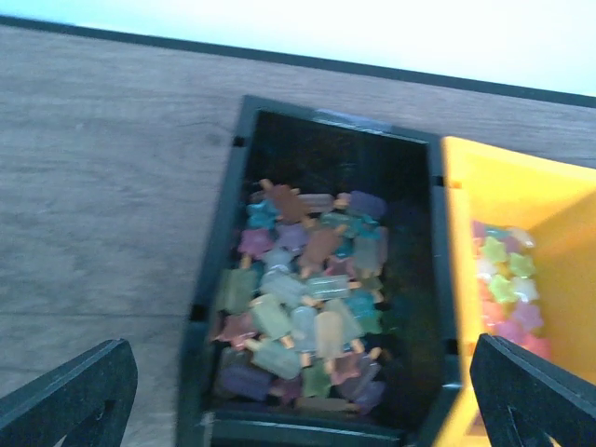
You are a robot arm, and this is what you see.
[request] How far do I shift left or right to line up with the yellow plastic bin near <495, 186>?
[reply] 5.0 in to the right, approximately.
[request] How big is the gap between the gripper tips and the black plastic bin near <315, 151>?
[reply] The fingertips are 6.1 in from the black plastic bin near <315, 151>.
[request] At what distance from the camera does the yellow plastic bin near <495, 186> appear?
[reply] About 9.4 in from the camera.
